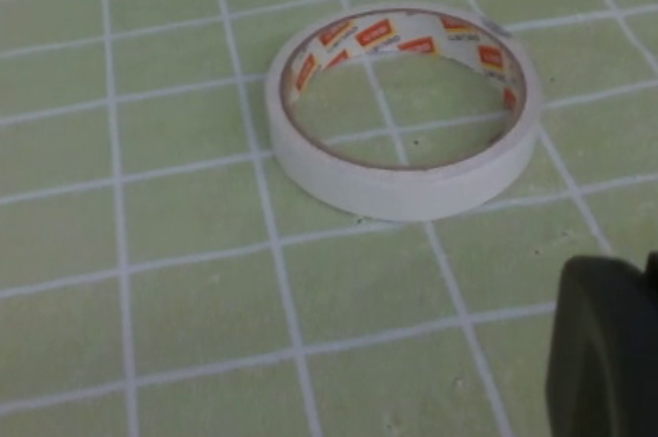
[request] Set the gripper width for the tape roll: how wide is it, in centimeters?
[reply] Roughly 9 centimetres.
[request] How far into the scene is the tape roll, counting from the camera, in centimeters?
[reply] Approximately 33 centimetres.
